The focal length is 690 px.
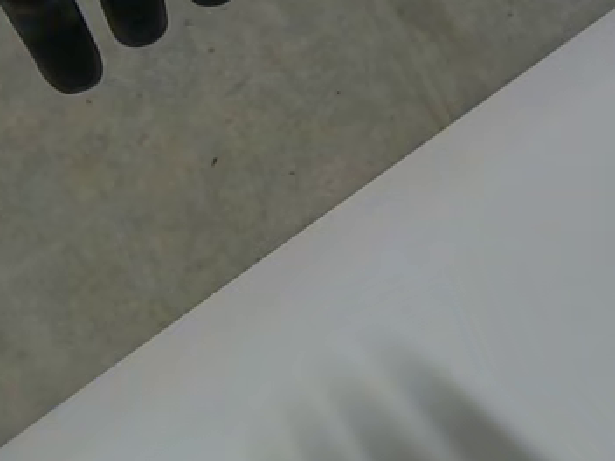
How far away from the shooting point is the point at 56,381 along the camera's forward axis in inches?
24.69

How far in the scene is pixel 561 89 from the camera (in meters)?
0.54

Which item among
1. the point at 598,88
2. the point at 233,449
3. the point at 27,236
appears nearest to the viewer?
the point at 233,449

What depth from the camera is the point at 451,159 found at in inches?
22.06

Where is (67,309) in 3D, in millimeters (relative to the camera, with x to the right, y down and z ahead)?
(-214, 71, 620)

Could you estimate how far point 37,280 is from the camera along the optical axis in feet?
2.00

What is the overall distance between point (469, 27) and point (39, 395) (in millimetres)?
528

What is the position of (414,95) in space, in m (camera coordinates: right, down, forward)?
(0.104, -0.130, 0.658)

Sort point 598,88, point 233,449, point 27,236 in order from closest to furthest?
1. point 233,449
2. point 598,88
3. point 27,236

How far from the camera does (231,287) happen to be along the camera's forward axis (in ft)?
2.07

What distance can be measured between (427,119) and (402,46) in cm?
7.3

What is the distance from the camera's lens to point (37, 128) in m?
0.59

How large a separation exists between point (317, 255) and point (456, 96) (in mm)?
234

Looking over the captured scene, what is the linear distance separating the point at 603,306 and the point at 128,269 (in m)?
0.45

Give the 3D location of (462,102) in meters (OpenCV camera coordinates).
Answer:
(0.152, -0.126, 0.669)

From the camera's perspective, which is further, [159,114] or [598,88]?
[159,114]

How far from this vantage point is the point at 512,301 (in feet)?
1.03

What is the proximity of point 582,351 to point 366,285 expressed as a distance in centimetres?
19.7

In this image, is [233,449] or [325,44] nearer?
[233,449]

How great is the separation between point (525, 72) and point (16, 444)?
580 mm

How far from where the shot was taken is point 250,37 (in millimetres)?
616

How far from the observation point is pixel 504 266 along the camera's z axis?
349 mm

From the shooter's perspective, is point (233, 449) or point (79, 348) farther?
point (79, 348)
